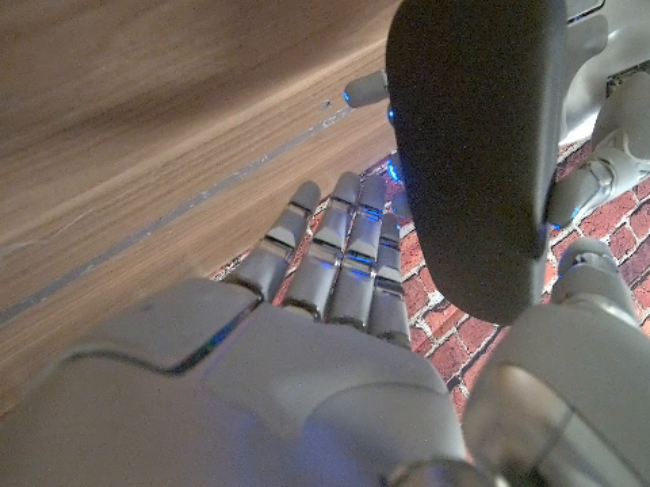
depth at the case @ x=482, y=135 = 10.5 centimeters
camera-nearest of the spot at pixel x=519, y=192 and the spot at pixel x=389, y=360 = the spot at pixel x=389, y=360
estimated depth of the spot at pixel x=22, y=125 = 16.7 centimeters
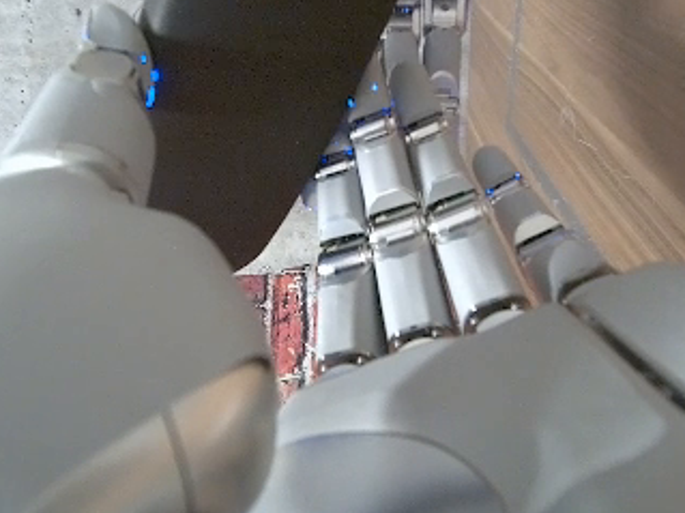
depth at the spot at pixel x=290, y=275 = 85.6 centimeters
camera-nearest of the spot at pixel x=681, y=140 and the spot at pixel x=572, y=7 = the spot at pixel x=681, y=140
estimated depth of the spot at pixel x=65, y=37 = 69.6 centimeters
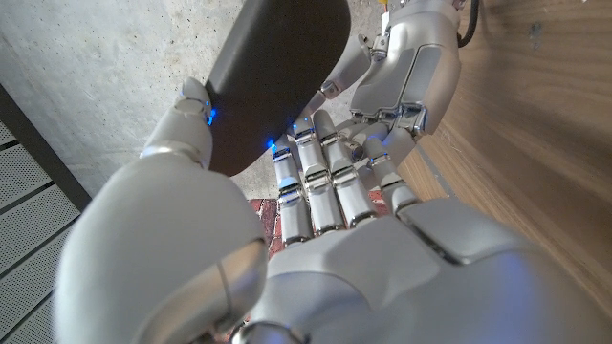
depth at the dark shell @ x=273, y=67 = 10.9 centimeters
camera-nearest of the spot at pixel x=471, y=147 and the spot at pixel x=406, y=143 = the spot at pixel x=406, y=143
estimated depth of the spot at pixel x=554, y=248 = 17.1 centimeters
